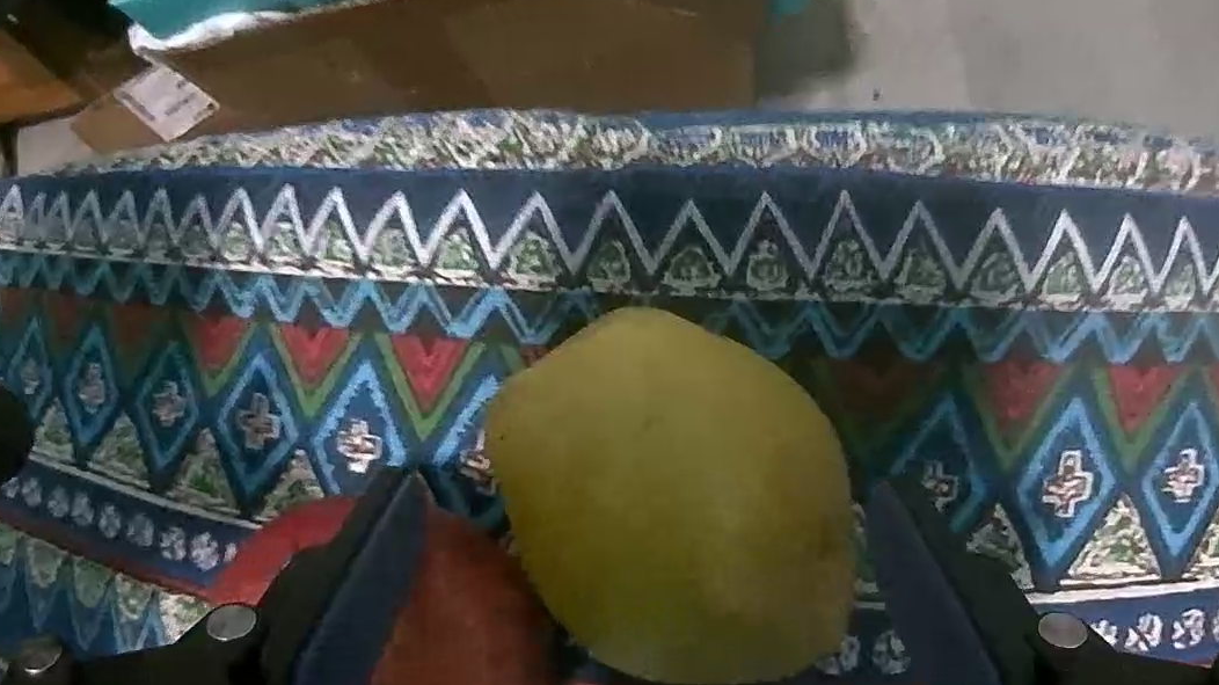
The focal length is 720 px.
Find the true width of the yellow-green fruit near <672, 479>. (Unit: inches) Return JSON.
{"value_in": 2.3}

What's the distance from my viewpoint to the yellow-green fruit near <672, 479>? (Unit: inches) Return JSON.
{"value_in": 4.3}

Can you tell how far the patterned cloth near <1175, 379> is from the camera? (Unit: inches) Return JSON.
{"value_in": 5.7}

